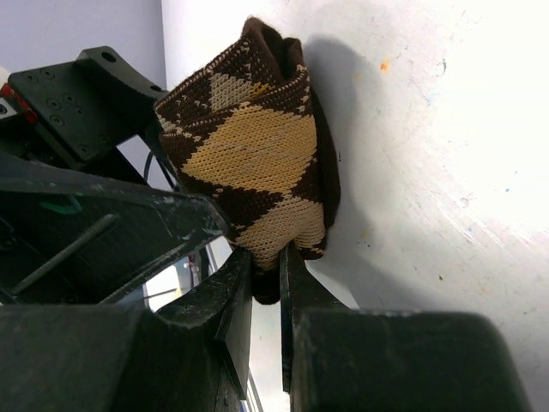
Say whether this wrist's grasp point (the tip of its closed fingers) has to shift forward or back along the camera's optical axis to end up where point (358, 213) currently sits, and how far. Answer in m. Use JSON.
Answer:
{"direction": "back", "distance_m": 0.027}

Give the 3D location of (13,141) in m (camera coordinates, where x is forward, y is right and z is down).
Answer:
(0.157, -0.126, -0.030)

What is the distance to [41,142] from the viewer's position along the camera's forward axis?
16.4 cm

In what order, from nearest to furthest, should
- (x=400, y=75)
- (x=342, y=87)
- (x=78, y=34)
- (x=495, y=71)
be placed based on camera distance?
(x=495, y=71), (x=400, y=75), (x=342, y=87), (x=78, y=34)

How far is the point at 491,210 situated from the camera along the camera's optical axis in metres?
0.076

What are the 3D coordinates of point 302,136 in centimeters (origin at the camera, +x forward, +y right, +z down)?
(11.3, 0.7, -2.2)

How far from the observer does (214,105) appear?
11.0 centimetres

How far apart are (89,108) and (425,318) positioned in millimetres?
199

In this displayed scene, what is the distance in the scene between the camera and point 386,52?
0.098 meters

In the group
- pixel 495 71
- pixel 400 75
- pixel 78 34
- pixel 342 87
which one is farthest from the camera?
pixel 78 34

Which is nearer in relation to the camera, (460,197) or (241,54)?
(460,197)

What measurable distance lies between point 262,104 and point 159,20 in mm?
581

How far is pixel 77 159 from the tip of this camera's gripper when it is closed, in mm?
106

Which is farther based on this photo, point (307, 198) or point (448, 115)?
point (307, 198)

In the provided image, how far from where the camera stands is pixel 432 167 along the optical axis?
8.9 cm

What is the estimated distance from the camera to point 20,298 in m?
0.119

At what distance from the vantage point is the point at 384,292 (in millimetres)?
116

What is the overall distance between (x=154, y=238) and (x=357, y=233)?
0.071 meters

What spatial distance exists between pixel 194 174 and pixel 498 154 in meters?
0.089

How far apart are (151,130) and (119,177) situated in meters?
0.032

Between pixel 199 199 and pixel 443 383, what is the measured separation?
0.284 ft

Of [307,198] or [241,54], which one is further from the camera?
[307,198]

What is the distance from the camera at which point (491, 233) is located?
0.076 meters

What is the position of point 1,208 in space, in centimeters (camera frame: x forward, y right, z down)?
(12.0, -10.1, 0.1)

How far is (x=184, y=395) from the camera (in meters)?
0.042

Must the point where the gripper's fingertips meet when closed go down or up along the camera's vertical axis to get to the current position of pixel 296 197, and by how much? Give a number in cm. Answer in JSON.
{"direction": "up", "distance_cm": 2.1}

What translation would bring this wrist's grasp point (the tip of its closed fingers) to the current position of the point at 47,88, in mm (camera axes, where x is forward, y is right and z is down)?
(17, -111, -76)
